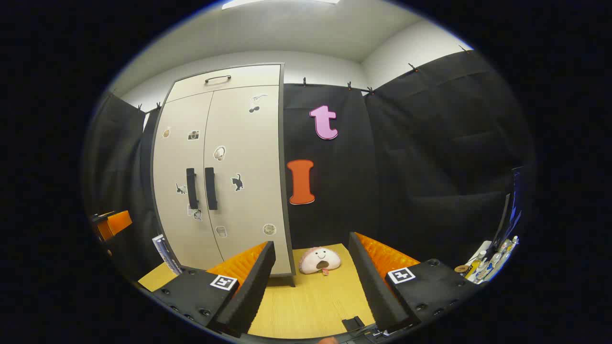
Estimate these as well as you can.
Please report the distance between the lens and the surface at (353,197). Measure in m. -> ~1.107m
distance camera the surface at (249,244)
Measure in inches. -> ~18.5in
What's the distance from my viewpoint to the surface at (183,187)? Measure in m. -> ~0.422m
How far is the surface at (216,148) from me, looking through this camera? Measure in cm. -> ~44.7cm
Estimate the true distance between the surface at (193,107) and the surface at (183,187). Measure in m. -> ~0.352m
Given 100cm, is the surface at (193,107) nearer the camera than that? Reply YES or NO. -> YES
